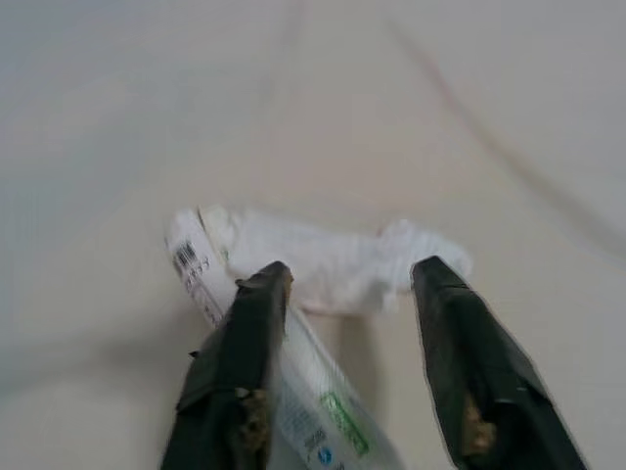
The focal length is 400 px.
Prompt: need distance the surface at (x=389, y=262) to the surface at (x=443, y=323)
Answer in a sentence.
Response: Measured point to point, the surface at (x=389, y=262) and the surface at (x=443, y=323) are 78 mm apart.

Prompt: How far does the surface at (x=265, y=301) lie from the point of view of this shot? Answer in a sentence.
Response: From where the picture was taken, the surface at (x=265, y=301) is about 82 mm away.

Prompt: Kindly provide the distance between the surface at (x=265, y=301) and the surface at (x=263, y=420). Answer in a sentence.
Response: The actual distance between the surface at (x=265, y=301) and the surface at (x=263, y=420) is close to 23 mm.

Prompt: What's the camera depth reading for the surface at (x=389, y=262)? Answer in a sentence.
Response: The depth of the surface at (x=389, y=262) is 156 mm.

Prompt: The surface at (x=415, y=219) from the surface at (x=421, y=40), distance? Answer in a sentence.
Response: In the real scene, the surface at (x=415, y=219) and the surface at (x=421, y=40) are separated by 139 mm, point to point.

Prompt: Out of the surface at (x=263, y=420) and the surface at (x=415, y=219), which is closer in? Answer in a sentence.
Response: For the surface at (x=263, y=420) versus the surface at (x=415, y=219), closer to the camera is the surface at (x=263, y=420).

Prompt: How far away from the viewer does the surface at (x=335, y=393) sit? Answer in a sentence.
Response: Along the camera's viewing axis, the surface at (x=335, y=393) is 134 mm out.

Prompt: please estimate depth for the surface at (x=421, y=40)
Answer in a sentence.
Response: From the viewpoint of this photo, the surface at (x=421, y=40) is 246 mm away.

